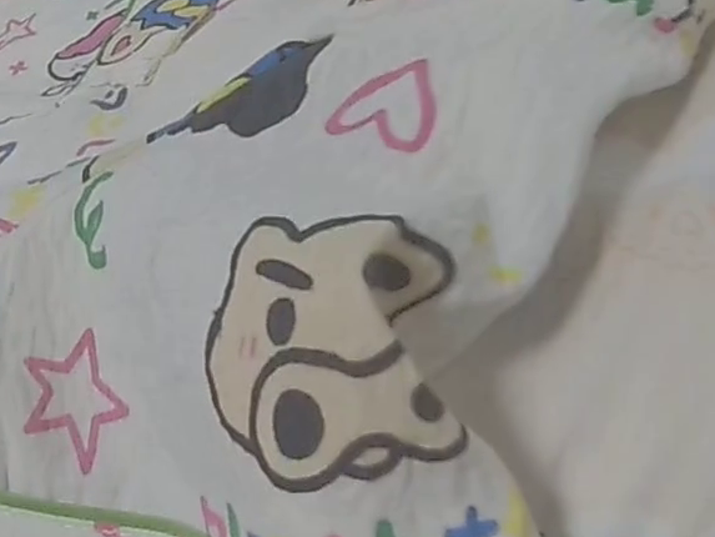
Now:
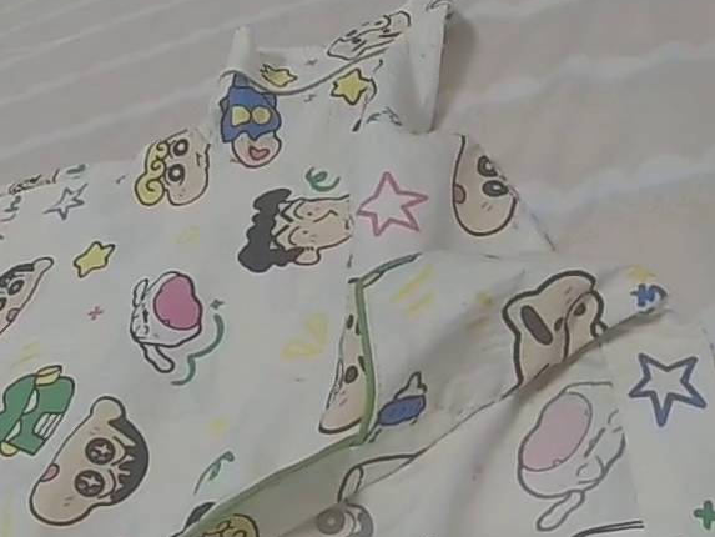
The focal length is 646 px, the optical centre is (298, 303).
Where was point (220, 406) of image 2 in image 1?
out of view
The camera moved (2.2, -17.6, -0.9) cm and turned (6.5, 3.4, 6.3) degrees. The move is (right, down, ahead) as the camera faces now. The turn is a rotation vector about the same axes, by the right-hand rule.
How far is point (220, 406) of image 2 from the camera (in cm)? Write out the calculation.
Same point in image 1: out of view, so can't triangulate
Estimated depth ≈ 24.8 cm
